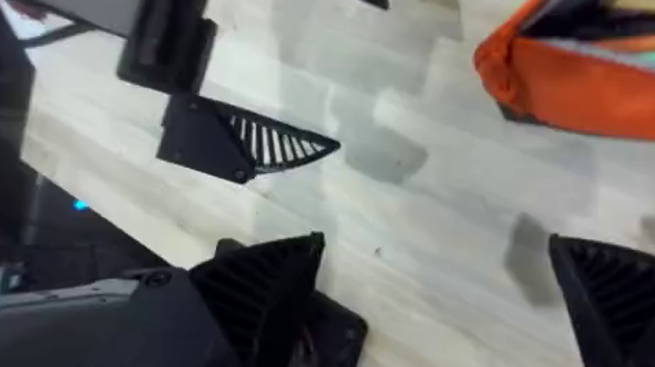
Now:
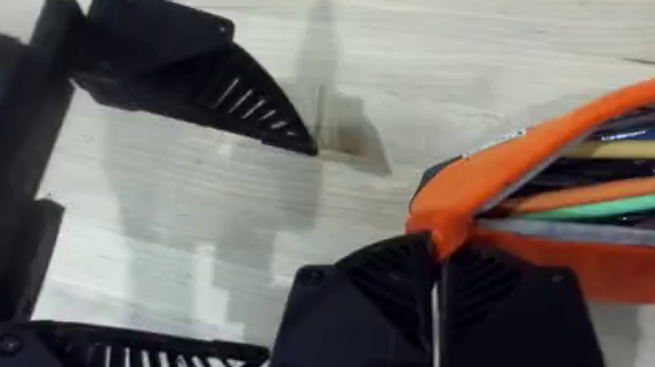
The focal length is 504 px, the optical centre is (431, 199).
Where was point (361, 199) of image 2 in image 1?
[450, 48]
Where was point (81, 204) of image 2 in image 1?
[254, 35]
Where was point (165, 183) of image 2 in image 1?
[311, 24]
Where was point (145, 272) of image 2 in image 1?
[293, 91]
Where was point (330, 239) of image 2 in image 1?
[423, 78]
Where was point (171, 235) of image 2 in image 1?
[312, 65]
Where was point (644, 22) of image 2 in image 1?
out of view
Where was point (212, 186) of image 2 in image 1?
[343, 28]
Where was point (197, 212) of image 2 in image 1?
[331, 48]
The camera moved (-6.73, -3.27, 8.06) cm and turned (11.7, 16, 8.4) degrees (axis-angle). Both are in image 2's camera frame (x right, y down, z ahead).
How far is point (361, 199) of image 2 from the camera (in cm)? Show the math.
Same point in image 1: (450, 48)
Lens distortion: small
With the camera's turn undone = (450, 48) rotated by (-11.7, -16, -8.4) degrees = (294, 161)
Parallax in x = 294 - 361 = -67 px
Pixels from centre = 294 - 431 = -137 px
Depth = (focal length * move right - pixels from centre * move ahead) / parallax = (504 * (-6.73) - (-137) * 8.06) / (-67) = (-3391.92 - (-1104.22)) / (-67) = -2287.7 / (-67) = 34.1 cm
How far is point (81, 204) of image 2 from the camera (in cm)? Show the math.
Same point in image 1: (254, 35)
Lens distortion: small
With the camera's turn undone = (254, 35) rotated by (-11.7, -16, -8.4) degrees = (68, 168)
Parallax in y = 168 - 204 = -36 px
Pixels from centre = 168 - 199 = -31 px
Depth = (focal length * move down - pixels from centre * move ahead) / parallax = (504 * (-3.27) - (-31) * 8.06) / (-36) = (-1648.08 - (-249.86)) / (-36) = -1398.22 / (-36) = 38.8 cm
